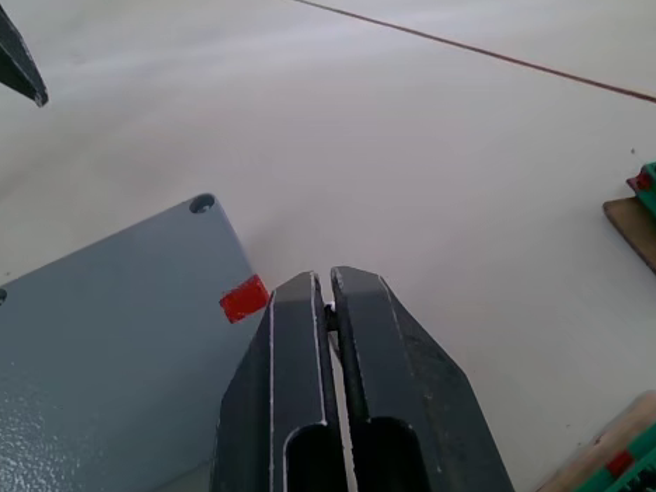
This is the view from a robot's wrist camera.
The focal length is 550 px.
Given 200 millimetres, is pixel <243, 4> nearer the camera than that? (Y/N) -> N
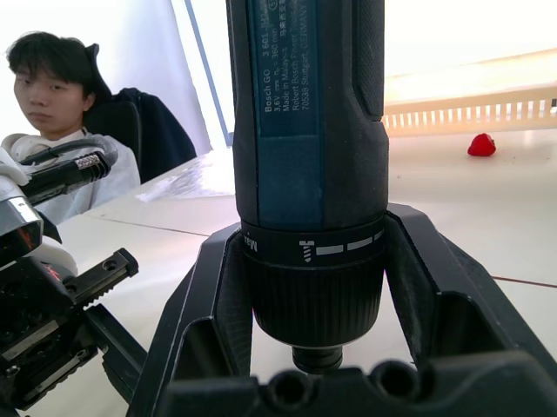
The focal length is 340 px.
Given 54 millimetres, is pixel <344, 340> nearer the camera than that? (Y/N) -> N
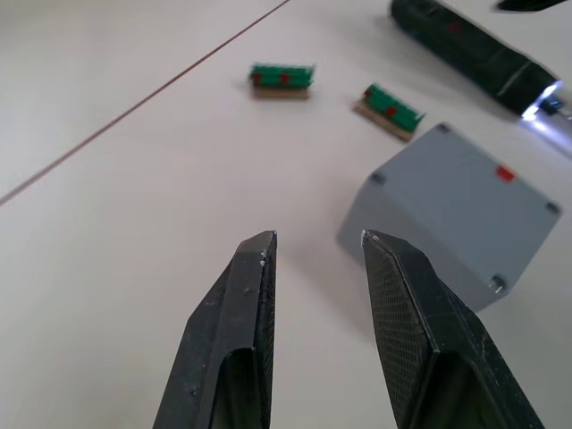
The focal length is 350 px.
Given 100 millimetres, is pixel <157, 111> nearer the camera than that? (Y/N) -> N
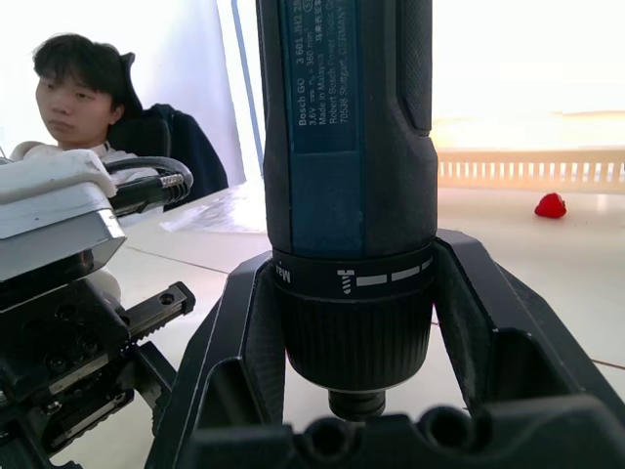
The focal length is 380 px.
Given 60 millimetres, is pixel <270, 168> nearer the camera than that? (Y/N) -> N
